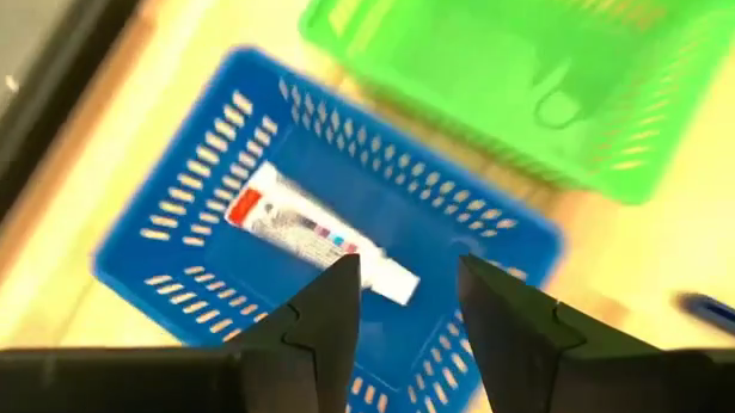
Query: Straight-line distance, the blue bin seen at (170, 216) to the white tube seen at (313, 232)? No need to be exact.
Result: 7 centimeters
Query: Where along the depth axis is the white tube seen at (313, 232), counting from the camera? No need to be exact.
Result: 19 centimeters
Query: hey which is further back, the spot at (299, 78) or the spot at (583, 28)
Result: the spot at (583, 28)
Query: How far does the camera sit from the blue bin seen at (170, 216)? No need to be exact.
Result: 18 centimeters
